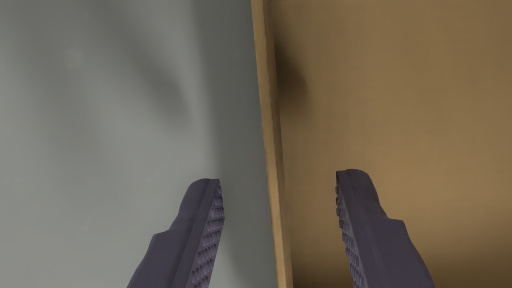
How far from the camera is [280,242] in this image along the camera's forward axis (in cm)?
13.9

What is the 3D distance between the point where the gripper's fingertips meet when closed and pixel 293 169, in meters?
0.045

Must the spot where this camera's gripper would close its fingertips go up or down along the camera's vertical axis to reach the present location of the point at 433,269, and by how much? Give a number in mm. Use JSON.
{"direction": "down", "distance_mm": 42}

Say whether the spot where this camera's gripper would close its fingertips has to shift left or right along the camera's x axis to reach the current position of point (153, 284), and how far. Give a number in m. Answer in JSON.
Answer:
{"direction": "left", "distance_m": 0.032}

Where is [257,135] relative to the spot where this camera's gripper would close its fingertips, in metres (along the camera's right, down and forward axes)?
(-0.008, -0.022, 0.042)

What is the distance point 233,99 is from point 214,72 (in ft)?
0.047

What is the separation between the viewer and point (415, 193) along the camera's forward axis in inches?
8.33

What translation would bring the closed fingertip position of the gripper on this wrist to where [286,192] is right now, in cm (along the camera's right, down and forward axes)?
(0.6, 0.4, 4.7)

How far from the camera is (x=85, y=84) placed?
20.6 cm

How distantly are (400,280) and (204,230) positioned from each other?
0.057m

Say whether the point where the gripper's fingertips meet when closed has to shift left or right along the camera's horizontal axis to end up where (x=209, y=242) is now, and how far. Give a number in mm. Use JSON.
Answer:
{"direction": "left", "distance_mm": 22}

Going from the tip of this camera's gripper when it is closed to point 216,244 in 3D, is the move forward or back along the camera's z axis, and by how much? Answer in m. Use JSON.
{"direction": "back", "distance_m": 0.020}

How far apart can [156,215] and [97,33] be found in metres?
0.088

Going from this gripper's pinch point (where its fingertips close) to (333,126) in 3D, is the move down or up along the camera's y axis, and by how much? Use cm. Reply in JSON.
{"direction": "up", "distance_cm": 2.6}

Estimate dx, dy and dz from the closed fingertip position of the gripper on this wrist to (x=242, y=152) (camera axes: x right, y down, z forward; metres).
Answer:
(-0.014, -0.015, 0.045)

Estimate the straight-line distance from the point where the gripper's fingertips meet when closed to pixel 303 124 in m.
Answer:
0.047

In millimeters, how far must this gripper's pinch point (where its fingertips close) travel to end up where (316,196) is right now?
52

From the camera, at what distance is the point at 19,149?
218 millimetres

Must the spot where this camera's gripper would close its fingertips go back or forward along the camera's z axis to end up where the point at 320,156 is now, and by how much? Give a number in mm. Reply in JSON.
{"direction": "forward", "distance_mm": 41}

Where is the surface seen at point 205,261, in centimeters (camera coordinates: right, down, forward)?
(-1.4, 3.3, 13.2)
